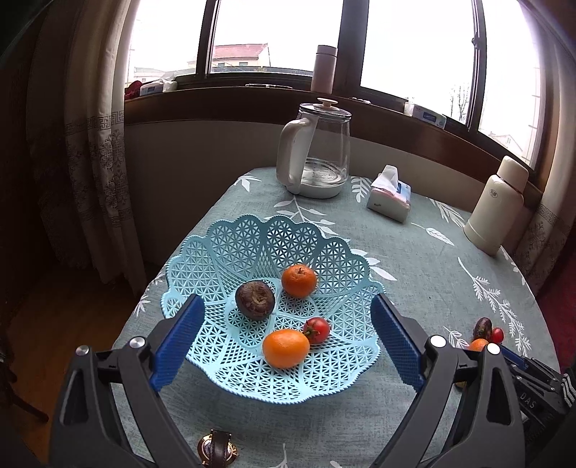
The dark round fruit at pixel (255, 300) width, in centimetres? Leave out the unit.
3.8
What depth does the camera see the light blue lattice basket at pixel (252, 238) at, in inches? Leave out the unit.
10.8
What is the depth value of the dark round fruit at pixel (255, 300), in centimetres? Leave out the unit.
21.0
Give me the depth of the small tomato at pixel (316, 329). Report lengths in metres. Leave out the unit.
0.197
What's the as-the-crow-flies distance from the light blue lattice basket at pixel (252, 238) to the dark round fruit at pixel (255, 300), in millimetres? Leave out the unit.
89
